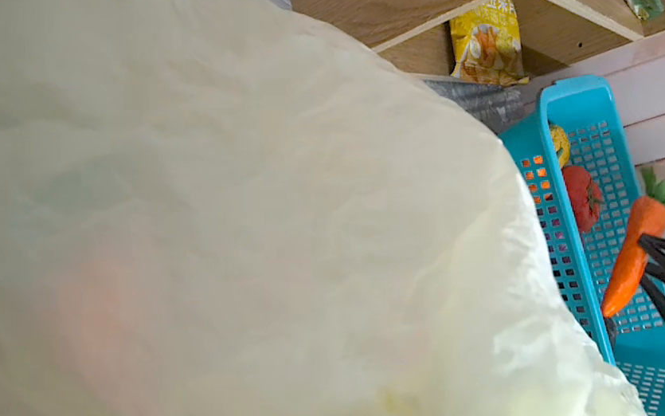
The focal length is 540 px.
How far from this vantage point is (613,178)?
60.3 cm

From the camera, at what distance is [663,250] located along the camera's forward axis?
18.08 inches

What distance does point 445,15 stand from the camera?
0.305m

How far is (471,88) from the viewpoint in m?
0.544

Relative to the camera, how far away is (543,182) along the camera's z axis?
1.420ft

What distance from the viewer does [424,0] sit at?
1.018 feet

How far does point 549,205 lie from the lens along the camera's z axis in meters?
0.431
